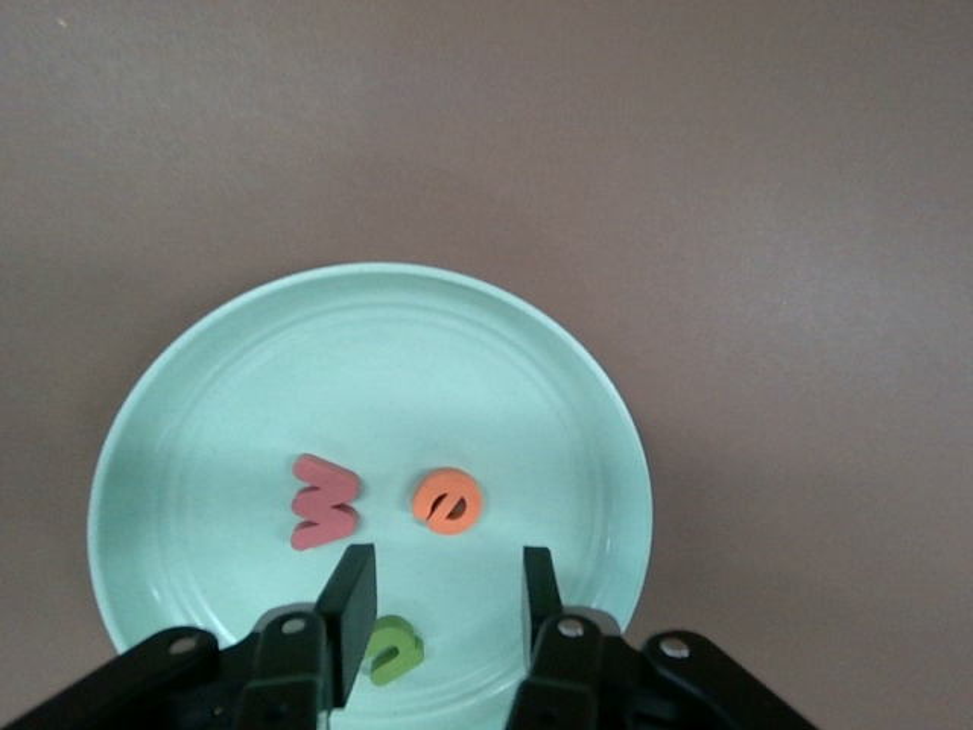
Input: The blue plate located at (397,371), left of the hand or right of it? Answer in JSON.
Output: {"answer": "left"}
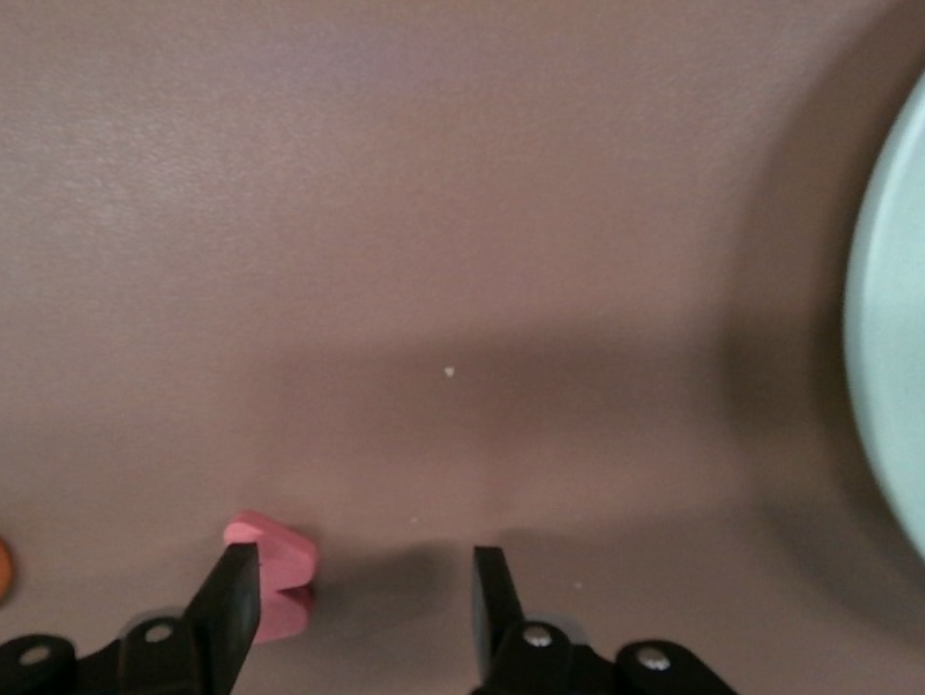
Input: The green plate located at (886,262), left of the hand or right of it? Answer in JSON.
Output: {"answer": "right"}
